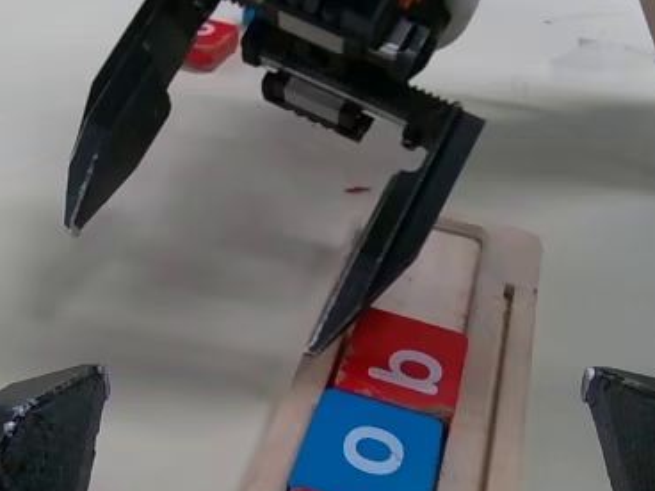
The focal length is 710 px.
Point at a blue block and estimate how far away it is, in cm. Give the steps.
Pixel: (367, 454)
Endpoints: (305, 437), (437, 473)
Size in the image = √((437 − 305)² + (473 − 437)²) = 137 px
Actual size ≈ 3.2 cm
Distance from the camera = focal length × actual size / size in the image = 710 × 3.2 / 137 = 16.6 cm
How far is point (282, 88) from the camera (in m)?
0.21
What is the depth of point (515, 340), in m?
0.21
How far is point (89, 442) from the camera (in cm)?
9.8
